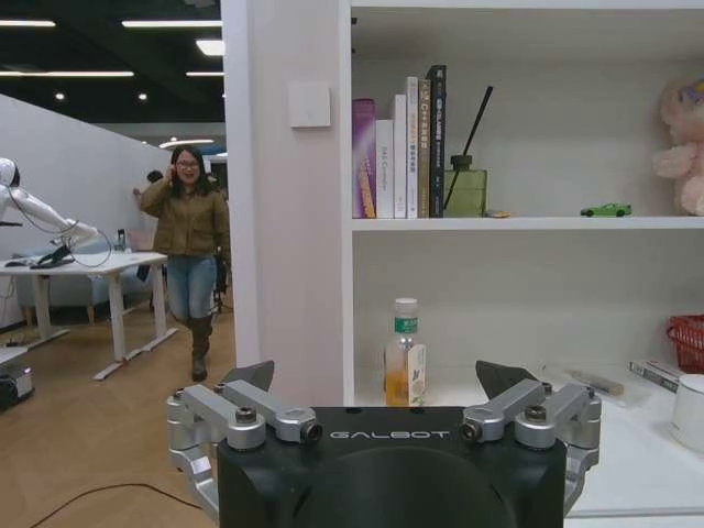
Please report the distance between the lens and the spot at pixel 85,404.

250.2 cm

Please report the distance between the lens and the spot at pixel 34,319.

423.1 cm

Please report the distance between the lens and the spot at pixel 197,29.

546.5 cm

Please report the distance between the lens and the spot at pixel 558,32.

75.2 cm

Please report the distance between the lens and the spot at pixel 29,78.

524.3 cm

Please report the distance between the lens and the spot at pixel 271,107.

91.4 cm

